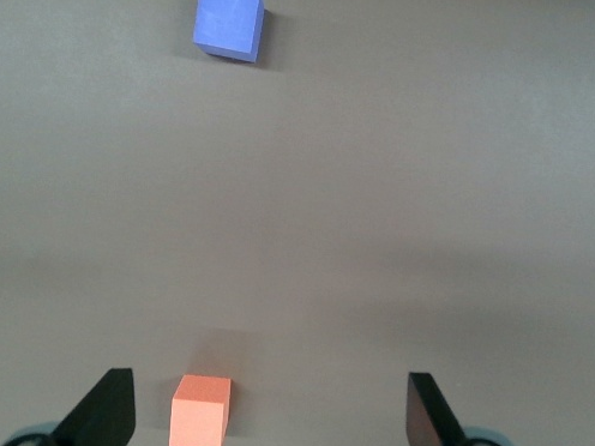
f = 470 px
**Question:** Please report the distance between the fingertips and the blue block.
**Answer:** The fingertips are 39.8cm from the blue block.

